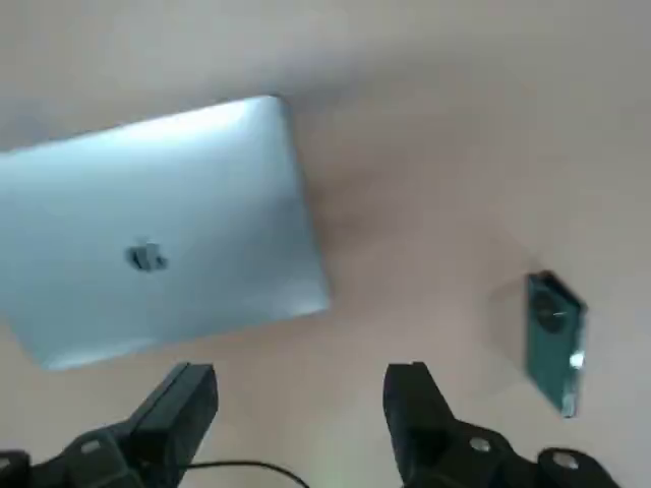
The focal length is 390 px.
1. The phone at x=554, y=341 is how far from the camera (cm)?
42.0 cm.
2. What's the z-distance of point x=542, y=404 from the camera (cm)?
Approximately 52.6 cm.
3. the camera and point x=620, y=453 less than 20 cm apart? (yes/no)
no
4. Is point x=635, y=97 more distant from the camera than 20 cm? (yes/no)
yes
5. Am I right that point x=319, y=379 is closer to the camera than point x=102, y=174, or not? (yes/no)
no
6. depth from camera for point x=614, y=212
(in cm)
40.5 cm, roughly.
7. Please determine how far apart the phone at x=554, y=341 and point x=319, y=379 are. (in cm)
Roughly 26.3 cm in a straight line.
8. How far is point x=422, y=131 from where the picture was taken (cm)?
34.7 cm, roughly.
